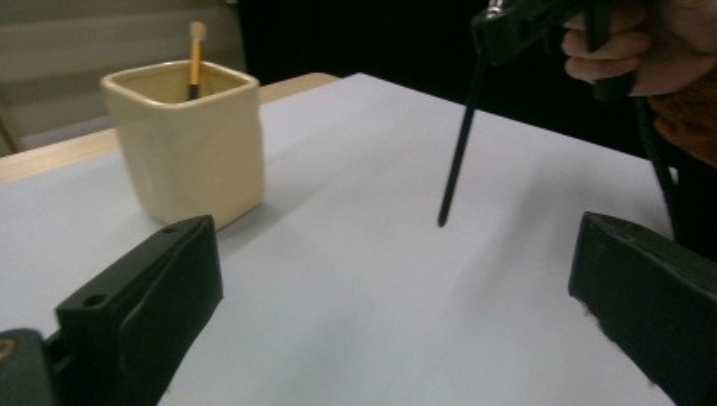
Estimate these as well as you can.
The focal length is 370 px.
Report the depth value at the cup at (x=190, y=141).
about 23.2 cm
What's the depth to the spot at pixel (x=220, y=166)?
about 25.8 cm
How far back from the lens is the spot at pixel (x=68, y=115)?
about 125.5 cm
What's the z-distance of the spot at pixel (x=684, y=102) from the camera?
about 27.0 cm
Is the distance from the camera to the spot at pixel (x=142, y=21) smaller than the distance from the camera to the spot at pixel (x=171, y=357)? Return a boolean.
false
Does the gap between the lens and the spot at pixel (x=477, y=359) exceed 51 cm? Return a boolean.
false
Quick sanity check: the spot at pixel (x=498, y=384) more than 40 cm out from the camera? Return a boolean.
false
